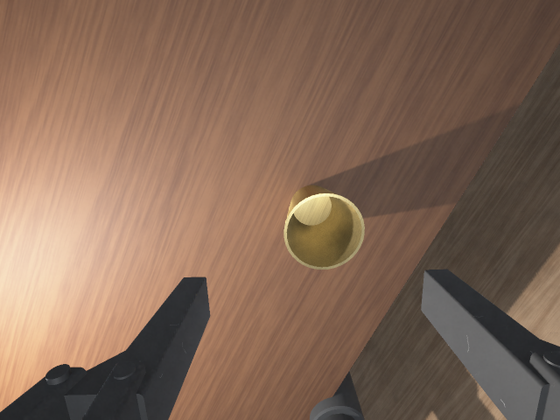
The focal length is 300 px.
1. Estimate how much forward motion is left before the fingertips draw level with the cup. [centimetres] Just the number.
26.9
2. Tell me the sideways distance I'd have to cover to line up with the cup. [centimetres] Just the number. Positive means right.
4.0
3. Up or down, going by the wrist camera, to point the end effector at the spot at pixel (309,158)?
up
4. What distance separates the spot at pixel (154,267) from the camera, in centimetres? Just the number.
42.6
